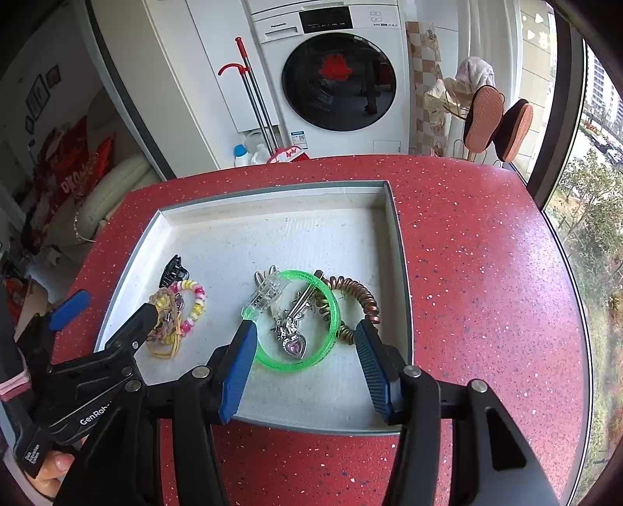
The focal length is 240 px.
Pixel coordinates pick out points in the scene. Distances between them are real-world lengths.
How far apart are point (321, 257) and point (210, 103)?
104.6 centimetres

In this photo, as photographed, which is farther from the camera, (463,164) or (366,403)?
(463,164)

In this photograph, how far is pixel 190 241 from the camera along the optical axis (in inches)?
10.61

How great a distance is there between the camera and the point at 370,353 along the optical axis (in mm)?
94

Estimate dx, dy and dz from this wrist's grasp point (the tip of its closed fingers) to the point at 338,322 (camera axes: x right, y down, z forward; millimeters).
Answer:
(23, 4, 38)

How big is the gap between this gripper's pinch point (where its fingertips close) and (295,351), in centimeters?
4.8

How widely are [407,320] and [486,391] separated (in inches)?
3.31

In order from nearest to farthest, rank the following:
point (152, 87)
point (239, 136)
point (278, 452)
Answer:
point (278, 452)
point (152, 87)
point (239, 136)

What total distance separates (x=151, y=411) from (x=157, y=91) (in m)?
1.058

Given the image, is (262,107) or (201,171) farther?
(201,171)

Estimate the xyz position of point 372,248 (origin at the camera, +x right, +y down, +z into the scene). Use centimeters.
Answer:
(6.1, -1.6, 21.0)

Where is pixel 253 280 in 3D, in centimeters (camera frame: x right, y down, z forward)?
(-4.7, 1.4, 21.6)

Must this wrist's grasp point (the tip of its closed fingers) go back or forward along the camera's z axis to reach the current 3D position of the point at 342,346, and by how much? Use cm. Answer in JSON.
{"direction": "forward", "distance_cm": 3.9}

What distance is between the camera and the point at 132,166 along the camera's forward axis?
85.2 cm

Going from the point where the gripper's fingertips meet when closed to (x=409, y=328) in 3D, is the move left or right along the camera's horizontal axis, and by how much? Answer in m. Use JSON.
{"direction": "right", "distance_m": 0.064}

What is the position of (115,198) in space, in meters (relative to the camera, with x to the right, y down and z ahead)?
(-0.830, -0.295, 0.779)

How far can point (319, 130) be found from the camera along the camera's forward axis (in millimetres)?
1016

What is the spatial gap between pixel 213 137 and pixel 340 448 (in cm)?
112.6

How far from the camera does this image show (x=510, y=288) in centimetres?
15.8

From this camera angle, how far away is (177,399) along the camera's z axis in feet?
0.197

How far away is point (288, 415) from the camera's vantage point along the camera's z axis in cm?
14.7

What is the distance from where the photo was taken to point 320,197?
238 millimetres

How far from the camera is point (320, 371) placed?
160 mm

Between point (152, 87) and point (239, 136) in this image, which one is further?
point (239, 136)

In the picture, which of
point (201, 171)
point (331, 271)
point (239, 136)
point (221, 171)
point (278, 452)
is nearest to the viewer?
point (278, 452)

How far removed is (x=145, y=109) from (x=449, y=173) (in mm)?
1103

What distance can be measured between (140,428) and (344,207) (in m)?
0.243
